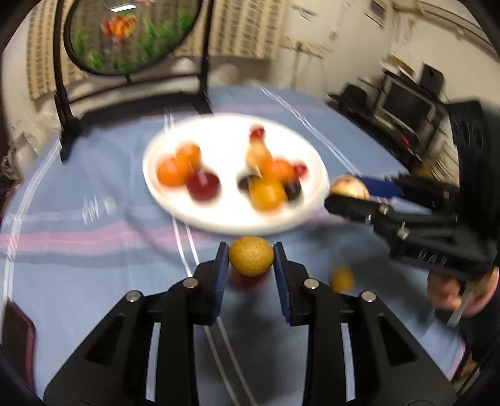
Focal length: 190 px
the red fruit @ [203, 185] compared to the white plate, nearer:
red fruit
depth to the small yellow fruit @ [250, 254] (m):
0.11
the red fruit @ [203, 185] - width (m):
0.04
